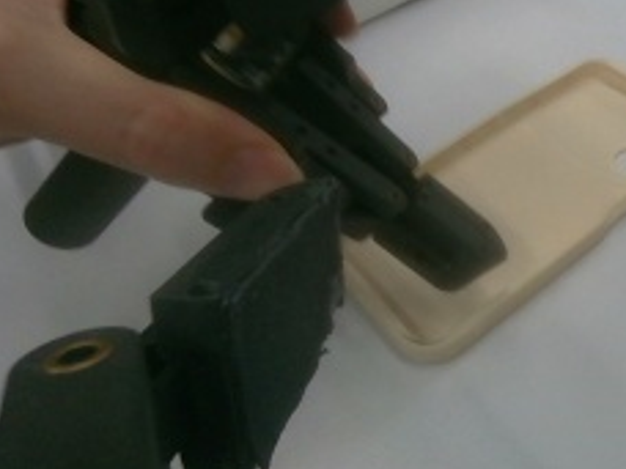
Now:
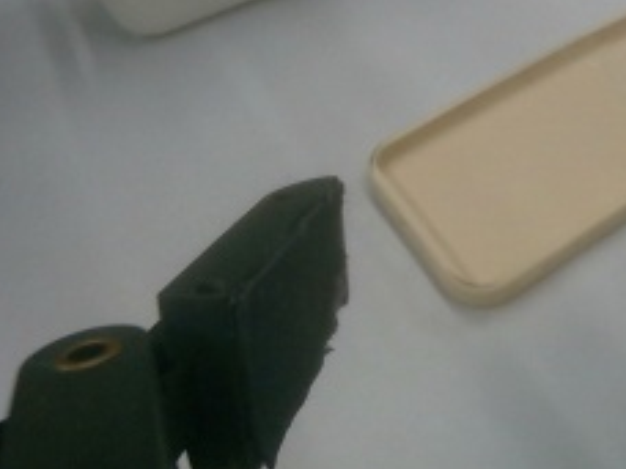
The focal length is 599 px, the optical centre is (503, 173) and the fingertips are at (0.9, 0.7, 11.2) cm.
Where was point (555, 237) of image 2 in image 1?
[500, 290]
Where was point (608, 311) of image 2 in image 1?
[554, 354]
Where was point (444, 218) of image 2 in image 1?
[394, 283]
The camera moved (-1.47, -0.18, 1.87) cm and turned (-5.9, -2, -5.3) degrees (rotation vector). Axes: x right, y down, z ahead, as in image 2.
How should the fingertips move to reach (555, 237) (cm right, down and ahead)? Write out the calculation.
Same point in image 1: (500, 290)
Lens distortion: small
Corrected for the turn = (500, 290) rotated by (5.9, 2, 5.3) degrees = (513, 227)
Shift in x = 513 − 555 = -42 px
Pixels from centre = 513 − 503 = 10 px
Depth = (focal length × move right − pixels from centre × move ahead) / shift = (599 × (-1.47) − 10 × 1.87) / (-42) = (-880.53 − 18.7) / (-42) = -899.23 / (-42) = 21.4 cm
Right of the camera = (x − centre x) × depth / focal length = (555 − 503) × 21.4 / 599 = 1.9 cm
Down from the camera = (y − centre y) × depth / focal length = (237 − 173) × 21.4 / 599 = 2.3 cm
From the fingertips = (right, down, depth) − fingertips = (1.9, 2.3, 21.4) − (0.9, 0.7, 11.2) = (1.0, 1.6, 10.2) cm
If I closed now, would that point be between the fingertips? no
